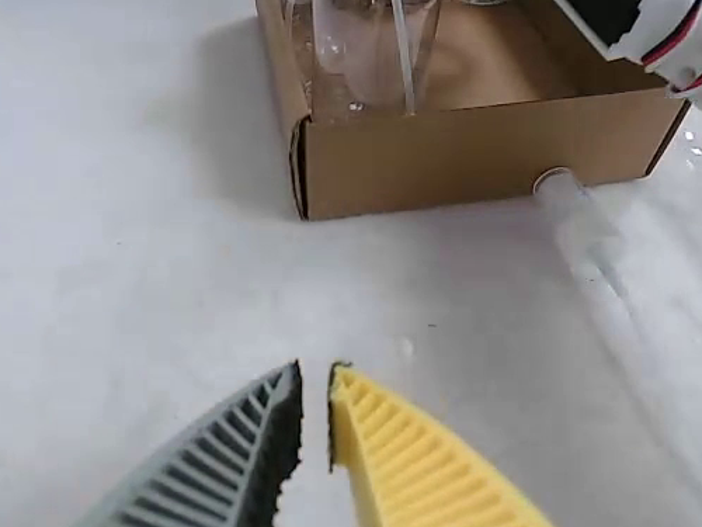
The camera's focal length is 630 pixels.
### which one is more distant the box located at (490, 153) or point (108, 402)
The box located at (490, 153).

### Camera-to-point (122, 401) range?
0.207 m.

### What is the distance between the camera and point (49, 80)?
0.307 m.

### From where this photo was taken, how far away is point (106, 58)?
0.318 m.

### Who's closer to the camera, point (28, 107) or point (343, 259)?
Point (343, 259).

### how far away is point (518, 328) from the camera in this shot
0.227 m.

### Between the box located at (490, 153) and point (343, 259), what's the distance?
0.071 m.

